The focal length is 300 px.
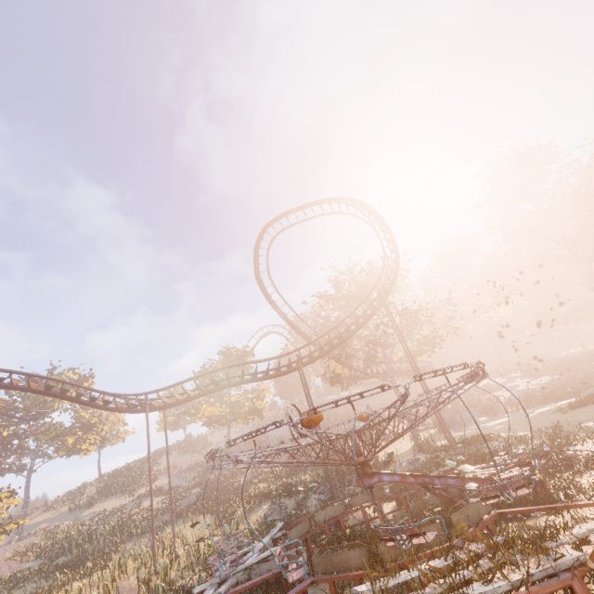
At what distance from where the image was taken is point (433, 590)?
4871 millimetres

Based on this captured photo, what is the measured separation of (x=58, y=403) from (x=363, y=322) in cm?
4396

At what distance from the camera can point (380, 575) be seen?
5801 millimetres

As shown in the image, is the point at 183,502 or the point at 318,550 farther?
the point at 183,502

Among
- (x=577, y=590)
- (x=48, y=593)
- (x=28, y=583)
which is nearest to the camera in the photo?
(x=577, y=590)

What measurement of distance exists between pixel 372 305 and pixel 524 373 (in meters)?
35.9

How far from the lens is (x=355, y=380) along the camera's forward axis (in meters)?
35.4

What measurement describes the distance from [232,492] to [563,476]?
2804cm

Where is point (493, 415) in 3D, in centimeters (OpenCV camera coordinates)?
(2012, 1213, 3044)

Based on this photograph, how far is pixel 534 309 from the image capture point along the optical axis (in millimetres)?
58688

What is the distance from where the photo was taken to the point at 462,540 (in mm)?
5891

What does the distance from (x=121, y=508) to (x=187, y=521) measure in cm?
1887

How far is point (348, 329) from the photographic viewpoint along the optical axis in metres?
22.5

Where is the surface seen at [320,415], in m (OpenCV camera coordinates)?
(0.58, 2.90, 7.29)

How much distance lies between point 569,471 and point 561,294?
59429 mm

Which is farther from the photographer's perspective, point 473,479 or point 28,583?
point 28,583

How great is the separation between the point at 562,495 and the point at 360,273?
89.2 feet

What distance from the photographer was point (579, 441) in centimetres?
1345

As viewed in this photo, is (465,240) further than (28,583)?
Yes

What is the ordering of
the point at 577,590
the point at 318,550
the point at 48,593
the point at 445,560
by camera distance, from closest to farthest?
the point at 577,590 → the point at 445,560 → the point at 318,550 → the point at 48,593

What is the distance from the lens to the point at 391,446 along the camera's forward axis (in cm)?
2975

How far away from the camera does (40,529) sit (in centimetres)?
3553

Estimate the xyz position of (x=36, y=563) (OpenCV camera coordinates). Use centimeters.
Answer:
(-2156, 2210, 2459)
